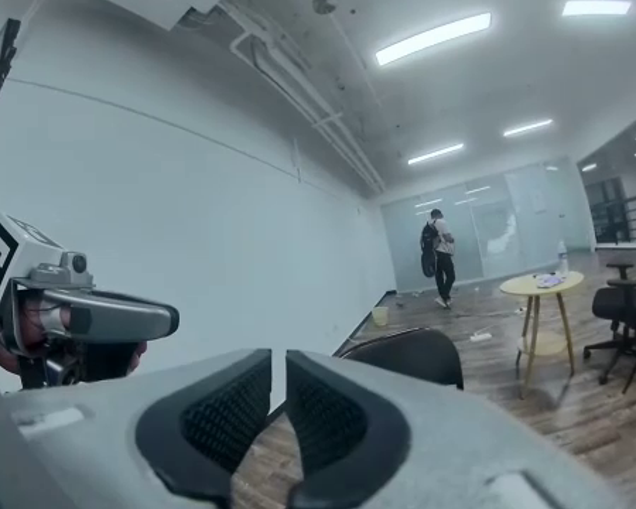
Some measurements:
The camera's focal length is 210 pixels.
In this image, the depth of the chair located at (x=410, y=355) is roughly 1.7 ft.
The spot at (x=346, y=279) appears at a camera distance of 9.7 ft.
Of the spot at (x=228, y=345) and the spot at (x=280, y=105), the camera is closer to the spot at (x=228, y=345).
